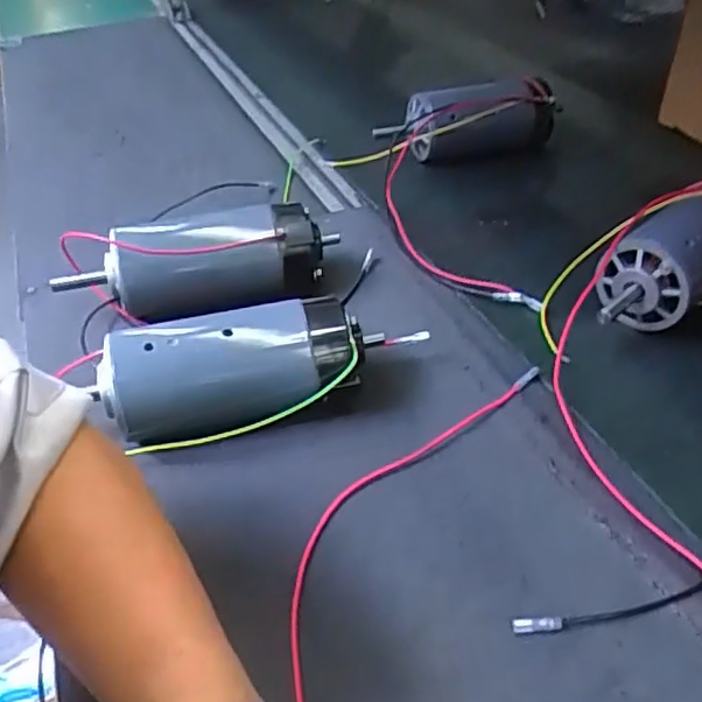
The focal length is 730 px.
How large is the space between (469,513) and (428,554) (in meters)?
0.038

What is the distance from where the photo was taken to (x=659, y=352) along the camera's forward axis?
1.836 ft

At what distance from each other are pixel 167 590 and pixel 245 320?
243mm

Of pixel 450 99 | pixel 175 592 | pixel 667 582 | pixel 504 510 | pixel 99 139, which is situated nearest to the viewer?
pixel 175 592

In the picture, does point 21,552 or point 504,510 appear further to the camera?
point 504,510

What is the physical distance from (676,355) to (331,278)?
0.928 ft

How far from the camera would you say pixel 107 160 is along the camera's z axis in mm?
1048

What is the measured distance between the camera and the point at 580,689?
0.352 m

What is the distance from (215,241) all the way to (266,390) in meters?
0.157

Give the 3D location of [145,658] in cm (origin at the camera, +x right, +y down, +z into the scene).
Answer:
(-7.1, 10.5, 25.0)

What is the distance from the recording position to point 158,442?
0.476 m

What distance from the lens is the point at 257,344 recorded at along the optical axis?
0.483 m

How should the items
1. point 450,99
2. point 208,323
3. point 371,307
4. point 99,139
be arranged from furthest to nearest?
point 99,139, point 450,99, point 371,307, point 208,323

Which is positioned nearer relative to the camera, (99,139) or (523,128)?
(523,128)

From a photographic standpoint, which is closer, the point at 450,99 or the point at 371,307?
the point at 371,307

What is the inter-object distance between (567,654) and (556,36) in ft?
3.536

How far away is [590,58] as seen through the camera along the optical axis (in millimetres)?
1095

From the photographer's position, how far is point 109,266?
583 mm

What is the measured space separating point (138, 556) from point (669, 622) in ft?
0.881

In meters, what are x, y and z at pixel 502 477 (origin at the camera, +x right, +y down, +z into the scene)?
(0.094, 0.079, 0.456)

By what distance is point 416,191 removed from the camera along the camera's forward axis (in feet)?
2.417

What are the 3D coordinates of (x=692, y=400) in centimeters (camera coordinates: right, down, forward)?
(23.9, 3.5, 51.1)

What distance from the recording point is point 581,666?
1.181 ft
